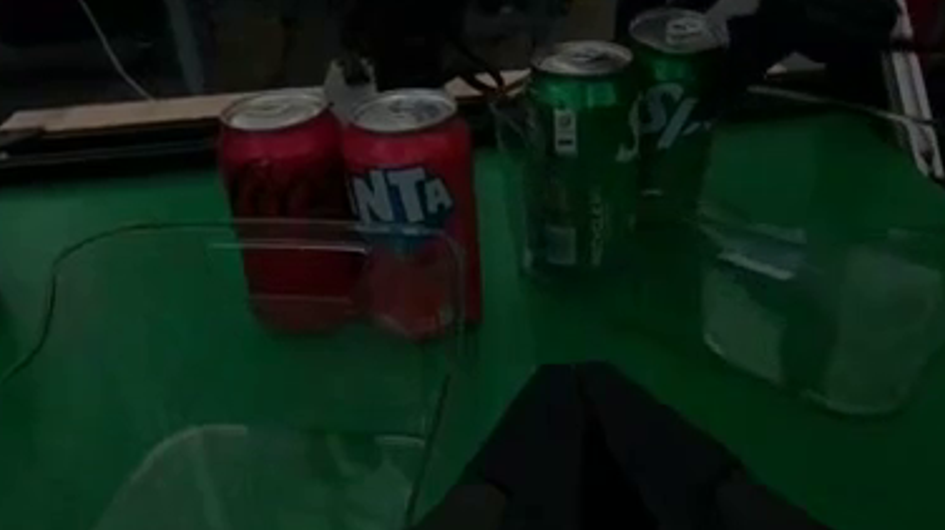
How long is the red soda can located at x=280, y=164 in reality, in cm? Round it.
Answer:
13 cm
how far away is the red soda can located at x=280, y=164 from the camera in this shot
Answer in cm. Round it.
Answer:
40 cm
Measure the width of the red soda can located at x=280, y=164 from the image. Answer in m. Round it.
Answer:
0.05 m
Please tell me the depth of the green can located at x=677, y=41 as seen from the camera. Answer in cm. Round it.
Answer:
45 cm
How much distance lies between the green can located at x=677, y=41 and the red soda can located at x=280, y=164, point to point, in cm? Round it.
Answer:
22 cm
